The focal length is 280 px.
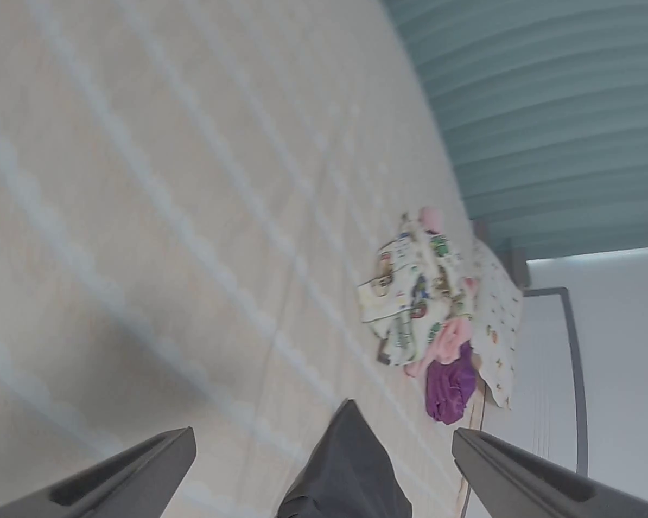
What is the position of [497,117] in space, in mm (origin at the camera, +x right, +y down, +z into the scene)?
(864, -736, 1234)

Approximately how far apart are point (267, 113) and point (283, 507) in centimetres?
41.7

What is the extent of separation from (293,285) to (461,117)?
148.4cm

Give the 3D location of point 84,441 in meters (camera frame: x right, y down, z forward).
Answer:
(-0.149, 0.106, 0.117)

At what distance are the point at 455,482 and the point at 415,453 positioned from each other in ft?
1.568

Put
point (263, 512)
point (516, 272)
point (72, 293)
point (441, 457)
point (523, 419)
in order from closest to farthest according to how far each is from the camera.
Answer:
point (72, 293), point (263, 512), point (441, 457), point (523, 419), point (516, 272)

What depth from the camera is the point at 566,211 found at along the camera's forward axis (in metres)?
1.313

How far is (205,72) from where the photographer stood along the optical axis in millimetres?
238

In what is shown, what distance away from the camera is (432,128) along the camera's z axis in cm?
95.0

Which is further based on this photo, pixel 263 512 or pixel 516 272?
pixel 516 272

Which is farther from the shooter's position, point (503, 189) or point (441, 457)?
point (503, 189)

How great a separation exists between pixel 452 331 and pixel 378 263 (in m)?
0.188

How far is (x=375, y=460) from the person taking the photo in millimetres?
325

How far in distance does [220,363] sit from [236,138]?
20.6cm

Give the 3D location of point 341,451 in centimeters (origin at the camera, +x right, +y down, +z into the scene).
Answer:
(2.1, 22.5, 28.4)

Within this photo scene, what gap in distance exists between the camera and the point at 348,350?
347 mm

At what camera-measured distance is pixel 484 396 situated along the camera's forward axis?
3.299ft

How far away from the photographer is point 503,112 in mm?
1201

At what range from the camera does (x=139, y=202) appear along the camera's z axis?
18.0 cm

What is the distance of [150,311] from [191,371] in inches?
2.18

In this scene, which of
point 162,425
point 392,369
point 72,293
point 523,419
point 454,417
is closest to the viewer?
point 72,293

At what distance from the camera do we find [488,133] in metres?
1.305

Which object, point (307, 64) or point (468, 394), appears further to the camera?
point (468, 394)
